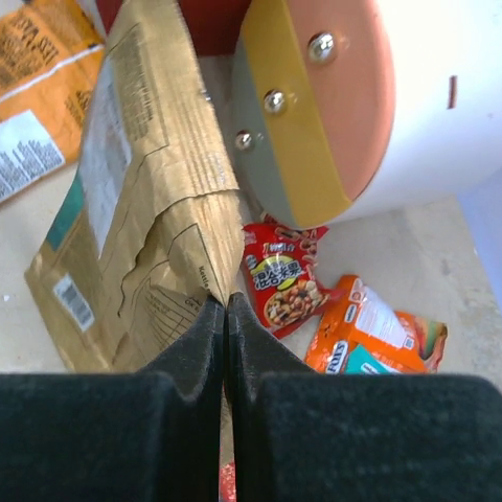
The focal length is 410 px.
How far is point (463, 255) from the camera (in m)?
0.591
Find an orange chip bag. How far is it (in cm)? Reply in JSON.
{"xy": [363, 337], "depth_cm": 46.8}
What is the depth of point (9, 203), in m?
0.406
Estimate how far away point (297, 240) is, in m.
0.443
